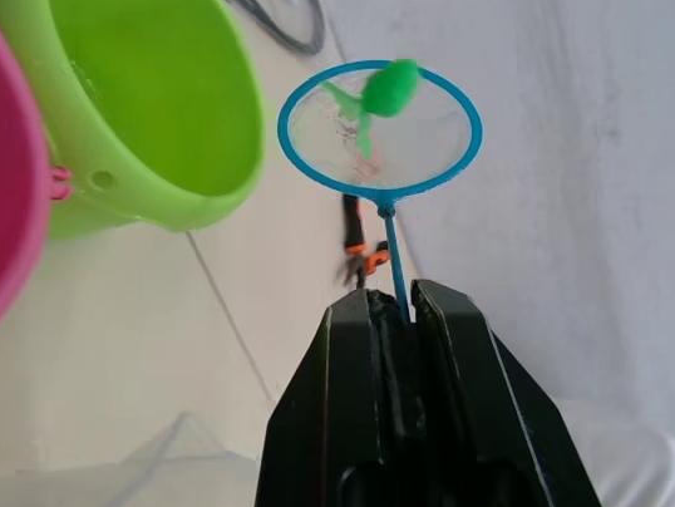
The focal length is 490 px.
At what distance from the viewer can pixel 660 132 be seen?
512 millimetres

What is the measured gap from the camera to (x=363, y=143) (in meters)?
0.173

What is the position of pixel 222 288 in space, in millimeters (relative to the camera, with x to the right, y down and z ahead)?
(-73, 22, 317)

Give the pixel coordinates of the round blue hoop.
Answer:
(380, 131)

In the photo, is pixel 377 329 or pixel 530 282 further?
pixel 530 282

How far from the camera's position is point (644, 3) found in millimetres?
467

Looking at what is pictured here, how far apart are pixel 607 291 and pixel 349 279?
14.36 inches

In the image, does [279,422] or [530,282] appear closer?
[279,422]

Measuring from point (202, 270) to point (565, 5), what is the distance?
1.484ft

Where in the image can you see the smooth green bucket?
(142, 98)

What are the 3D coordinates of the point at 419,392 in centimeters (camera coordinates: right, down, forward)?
(1.2, 1.9, 6.9)

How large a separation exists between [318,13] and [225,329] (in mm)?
445

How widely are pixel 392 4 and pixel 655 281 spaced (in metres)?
0.464

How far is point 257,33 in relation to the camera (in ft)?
1.496

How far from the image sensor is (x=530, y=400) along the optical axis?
0.206 feet

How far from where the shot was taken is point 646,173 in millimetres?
537

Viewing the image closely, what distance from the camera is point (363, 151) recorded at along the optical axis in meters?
0.172

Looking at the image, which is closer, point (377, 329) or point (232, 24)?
point (377, 329)

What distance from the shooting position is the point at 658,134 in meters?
0.514
